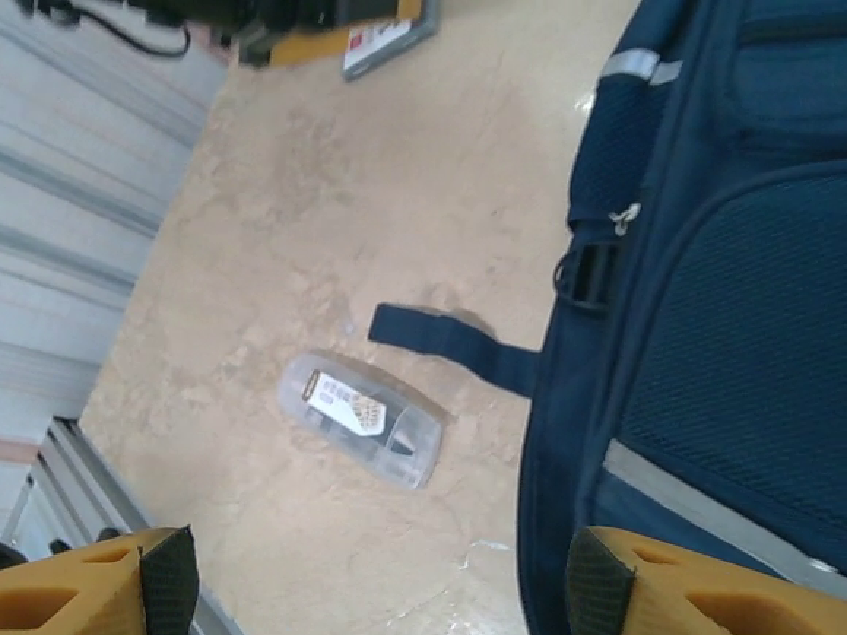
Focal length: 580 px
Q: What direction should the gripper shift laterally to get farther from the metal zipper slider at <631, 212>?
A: Left.
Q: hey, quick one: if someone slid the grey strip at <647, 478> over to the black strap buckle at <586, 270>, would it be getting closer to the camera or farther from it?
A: Farther.
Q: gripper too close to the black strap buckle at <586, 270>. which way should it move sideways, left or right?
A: Left.
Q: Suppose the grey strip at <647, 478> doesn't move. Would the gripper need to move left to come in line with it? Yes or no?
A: No.
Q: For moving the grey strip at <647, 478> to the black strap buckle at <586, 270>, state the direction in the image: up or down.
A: Up.
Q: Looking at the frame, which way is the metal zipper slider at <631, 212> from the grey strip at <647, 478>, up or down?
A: Up.
